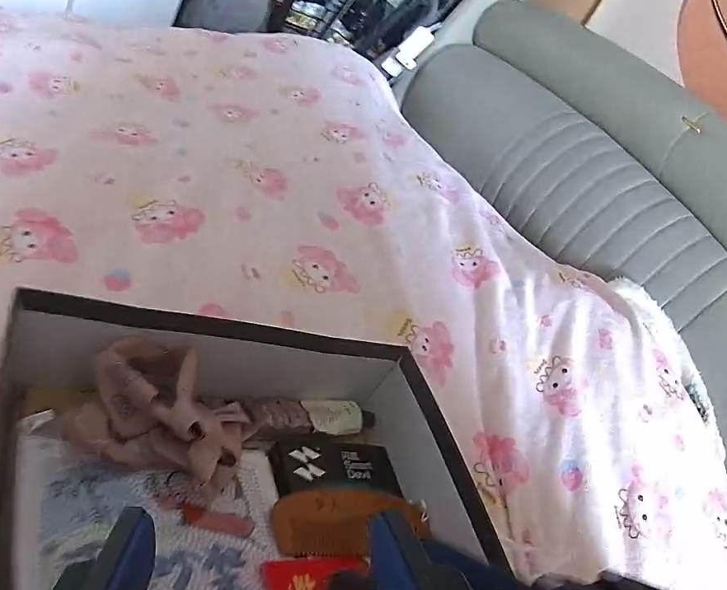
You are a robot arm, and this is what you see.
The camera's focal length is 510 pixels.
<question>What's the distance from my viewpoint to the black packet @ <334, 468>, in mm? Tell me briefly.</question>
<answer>358 millimeters, roughly.</answer>
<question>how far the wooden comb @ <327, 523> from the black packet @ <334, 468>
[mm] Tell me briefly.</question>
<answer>Just about 55 millimeters.</answer>
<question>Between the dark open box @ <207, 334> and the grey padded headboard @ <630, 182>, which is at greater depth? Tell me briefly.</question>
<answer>The grey padded headboard lies farther out.</answer>
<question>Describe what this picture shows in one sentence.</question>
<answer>A dark-rimmed box holding a comb, a crumpled brownish-pink strip and other small items sits on a bed with a pink cartoon-print sheet and a grey padded headboard.</answer>
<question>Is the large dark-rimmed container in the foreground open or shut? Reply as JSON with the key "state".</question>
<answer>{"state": "open"}</answer>
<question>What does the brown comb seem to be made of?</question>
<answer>It seems to be made of wood.</answer>
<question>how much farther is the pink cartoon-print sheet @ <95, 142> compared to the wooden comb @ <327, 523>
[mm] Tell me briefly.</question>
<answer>The gap is 268 millimeters.</answer>
